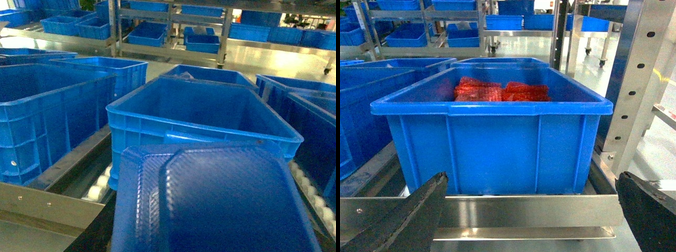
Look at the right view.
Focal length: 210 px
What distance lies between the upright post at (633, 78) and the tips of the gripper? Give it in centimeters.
Roughly 35.5 centimeters
